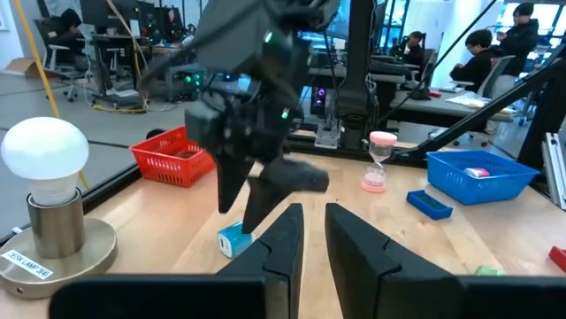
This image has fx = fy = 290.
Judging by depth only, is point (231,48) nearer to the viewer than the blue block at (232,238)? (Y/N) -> Y
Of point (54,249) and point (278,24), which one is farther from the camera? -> Point (54,249)
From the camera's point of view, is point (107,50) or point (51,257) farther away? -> Point (107,50)
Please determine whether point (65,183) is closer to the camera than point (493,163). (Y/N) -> Y
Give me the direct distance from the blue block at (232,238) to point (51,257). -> 17.2 centimeters
